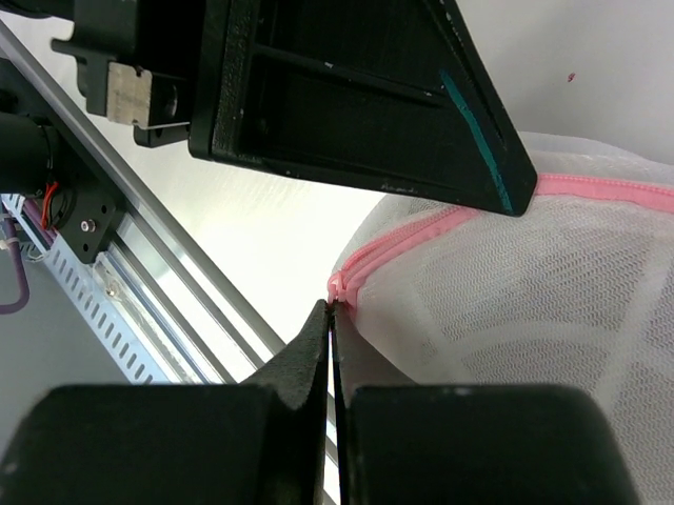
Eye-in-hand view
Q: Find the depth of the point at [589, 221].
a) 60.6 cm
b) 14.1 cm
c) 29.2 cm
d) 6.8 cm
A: b
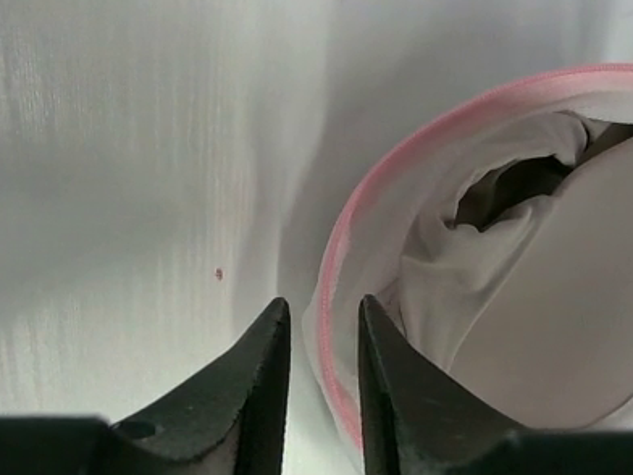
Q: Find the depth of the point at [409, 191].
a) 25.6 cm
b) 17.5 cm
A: b
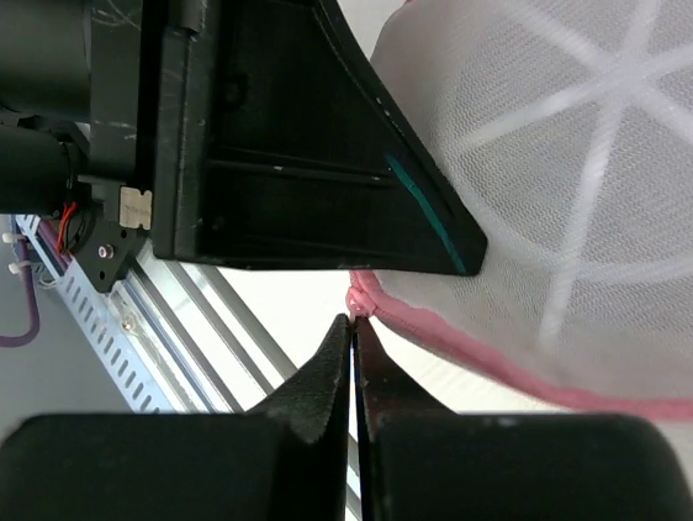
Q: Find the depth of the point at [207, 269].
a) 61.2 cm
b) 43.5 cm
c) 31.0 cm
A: c
